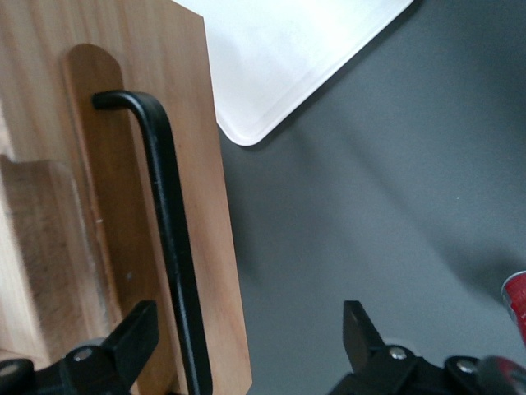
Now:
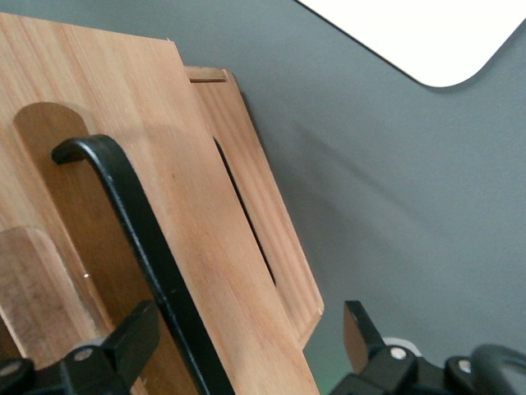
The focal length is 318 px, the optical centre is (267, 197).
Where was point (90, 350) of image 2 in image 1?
on the gripper
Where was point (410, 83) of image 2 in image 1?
[225, 134]
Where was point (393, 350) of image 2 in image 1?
on the gripper
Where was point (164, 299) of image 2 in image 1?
moved
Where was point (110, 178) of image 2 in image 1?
moved
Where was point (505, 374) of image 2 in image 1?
on the gripper
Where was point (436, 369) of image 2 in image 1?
on the gripper
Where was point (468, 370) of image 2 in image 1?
on the gripper
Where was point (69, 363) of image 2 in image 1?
on the gripper
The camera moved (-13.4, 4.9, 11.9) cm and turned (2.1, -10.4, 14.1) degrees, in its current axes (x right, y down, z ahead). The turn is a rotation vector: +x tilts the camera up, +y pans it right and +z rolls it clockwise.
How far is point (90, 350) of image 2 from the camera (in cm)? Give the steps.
In image 1: it moves with the camera, so can't triangulate
Estimated depth ≈ 9.8 cm
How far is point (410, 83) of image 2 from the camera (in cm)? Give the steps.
In image 1: (225, 134)
Lens distortion: small
Without the rotation = (225, 134) rotated by (-2.1, 10.4, -14.1) degrees = (270, 151)
Parallax in x = 270 - 410 = -140 px
Pixels from centre = 270 - 267 = 3 px
Depth = (focal length · move right - pixels from centre · move ahead) / parallax = (318 · (-13.4) - 3 · 11.9) / (-140) = (-4261.2 - 35.7) / (-140) = -4296.9 / (-140) = 30.7 cm
